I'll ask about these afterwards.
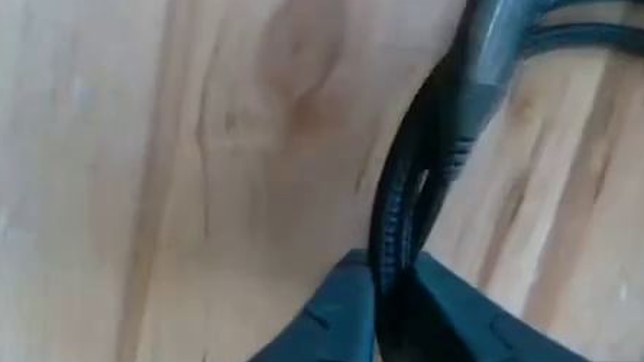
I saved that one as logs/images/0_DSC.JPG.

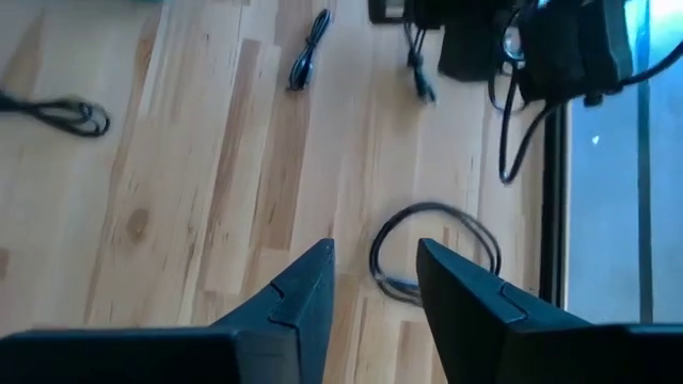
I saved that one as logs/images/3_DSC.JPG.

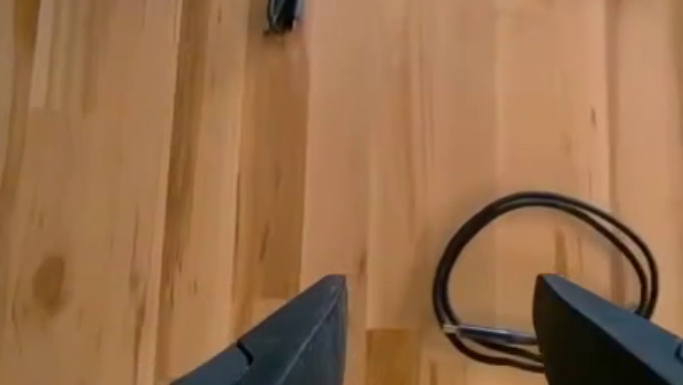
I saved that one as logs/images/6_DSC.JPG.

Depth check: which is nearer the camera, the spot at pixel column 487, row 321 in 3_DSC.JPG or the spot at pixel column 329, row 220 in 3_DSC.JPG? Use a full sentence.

Looking at the spot at pixel column 487, row 321 in 3_DSC.JPG and the spot at pixel column 329, row 220 in 3_DSC.JPG, what sits nearer the lens is the spot at pixel column 487, row 321 in 3_DSC.JPG.

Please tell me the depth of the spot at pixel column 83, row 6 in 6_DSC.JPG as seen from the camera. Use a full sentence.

Seen from the camera, the spot at pixel column 83, row 6 in 6_DSC.JPG lies at a depth of 37 cm.

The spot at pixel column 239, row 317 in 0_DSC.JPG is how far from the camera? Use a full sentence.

The camera is separated from the spot at pixel column 239, row 317 in 0_DSC.JPG by 11 cm.

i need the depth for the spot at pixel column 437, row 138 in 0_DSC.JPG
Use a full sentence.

The depth of the spot at pixel column 437, row 138 in 0_DSC.JPG is 9 cm.

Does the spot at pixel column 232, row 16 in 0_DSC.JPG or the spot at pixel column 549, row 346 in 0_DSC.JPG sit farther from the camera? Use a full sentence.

Measured from the camera, the farther of the spot at pixel column 232, row 16 in 0_DSC.JPG and the spot at pixel column 549, row 346 in 0_DSC.JPG is the spot at pixel column 232, row 16 in 0_DSC.JPG.

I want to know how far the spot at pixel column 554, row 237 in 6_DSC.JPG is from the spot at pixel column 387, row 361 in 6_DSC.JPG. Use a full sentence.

The distance of the spot at pixel column 554, row 237 in 6_DSC.JPG from the spot at pixel column 387, row 361 in 6_DSC.JPG is about 15 cm.

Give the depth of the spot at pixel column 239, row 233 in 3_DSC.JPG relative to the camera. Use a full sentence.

From where the picture was taken, the spot at pixel column 239, row 233 in 3_DSC.JPG is about 37 cm away.

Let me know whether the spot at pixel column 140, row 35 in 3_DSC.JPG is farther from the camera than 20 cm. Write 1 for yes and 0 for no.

1

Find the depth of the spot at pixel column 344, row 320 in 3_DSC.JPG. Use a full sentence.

The range from the camera to the spot at pixel column 344, row 320 in 3_DSC.JPG is 38 cm.

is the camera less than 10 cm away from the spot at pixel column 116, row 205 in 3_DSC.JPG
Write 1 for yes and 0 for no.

0

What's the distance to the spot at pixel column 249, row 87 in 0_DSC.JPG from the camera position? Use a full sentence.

From the lens, the spot at pixel column 249, row 87 in 0_DSC.JPG is about 10 cm away.

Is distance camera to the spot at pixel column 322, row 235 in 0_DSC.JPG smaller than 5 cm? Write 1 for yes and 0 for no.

0

